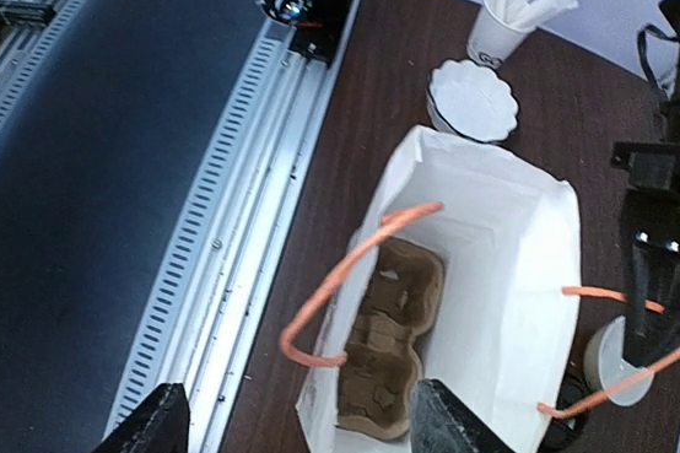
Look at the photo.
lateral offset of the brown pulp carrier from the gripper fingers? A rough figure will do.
10 cm to the right

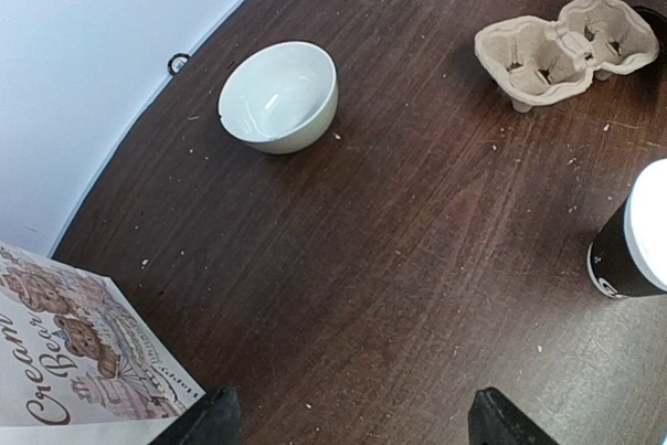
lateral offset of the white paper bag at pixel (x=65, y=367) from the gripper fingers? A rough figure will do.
19 cm to the left

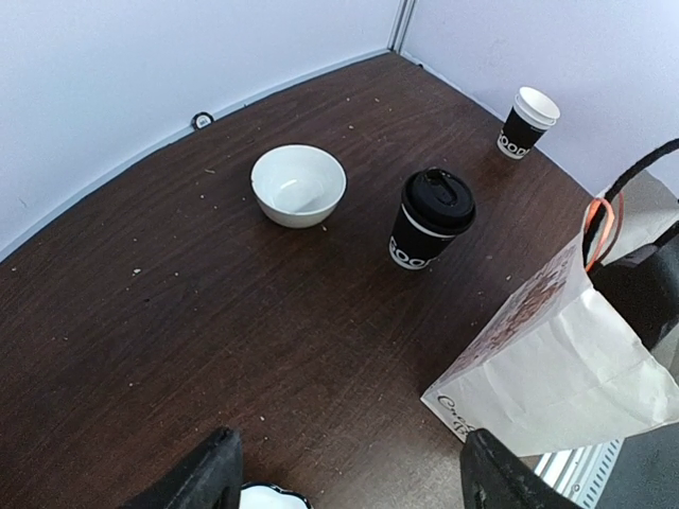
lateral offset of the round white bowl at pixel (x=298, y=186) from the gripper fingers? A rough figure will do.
7 cm to the left

